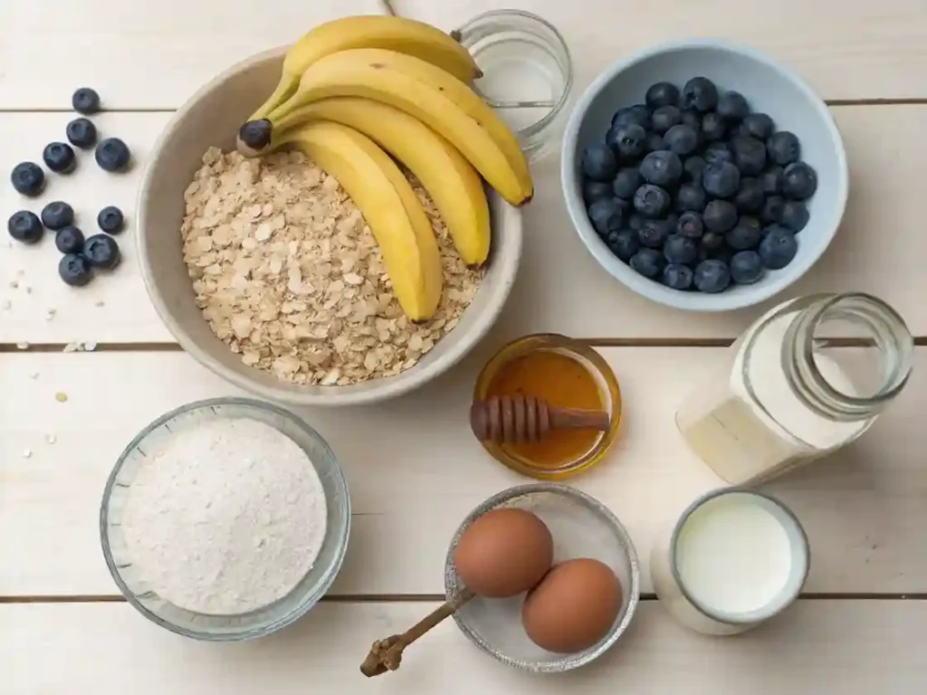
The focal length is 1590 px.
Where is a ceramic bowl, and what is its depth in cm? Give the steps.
Location: (176, 280)
Endpoints: (148, 168), (459, 357)
Apparent size = sqrt((459 - 148)^2 + (357 - 168)^2) = 364 px
Physical size ≈ 20.7 cm
Distance = focal length * physical size / apparent size = 1590 * 20.7 / 364 = 90.4 cm
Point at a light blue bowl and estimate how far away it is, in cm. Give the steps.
Location: (761, 98)
Endpoints: (580, 98), (845, 205)
Apparent size = sqrt((845 - 580)^2 + (205 - 98)^2) = 286 px
Physical size ≈ 16.7 cm
Distance = focal length * physical size / apparent size = 1590 * 16.7 / 286 = 92.8 cm
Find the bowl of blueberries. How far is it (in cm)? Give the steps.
Location: (702, 176)
Endpoints: (567, 128), (842, 217)
Apparent size = sqrt((842 - 567)^2 + (217 - 128)^2) = 289 px
Physical size ≈ 16.8 cm
Distance = focal length * physical size / apparent size = 1590 * 16.8 / 289 = 92.4 cm
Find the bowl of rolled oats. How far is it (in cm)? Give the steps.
Location: (295, 264)
Endpoints: (145, 172), (456, 361)
Apparent size = sqrt((456 - 145)^2 + (361 - 172)^2) = 364 px
Physical size ≈ 20.8 cm
Distance = focal length * physical size / apparent size = 1590 * 20.8 / 364 = 90.9 cm
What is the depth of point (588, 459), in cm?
93.9
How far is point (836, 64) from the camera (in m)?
0.980
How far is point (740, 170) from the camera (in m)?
0.920
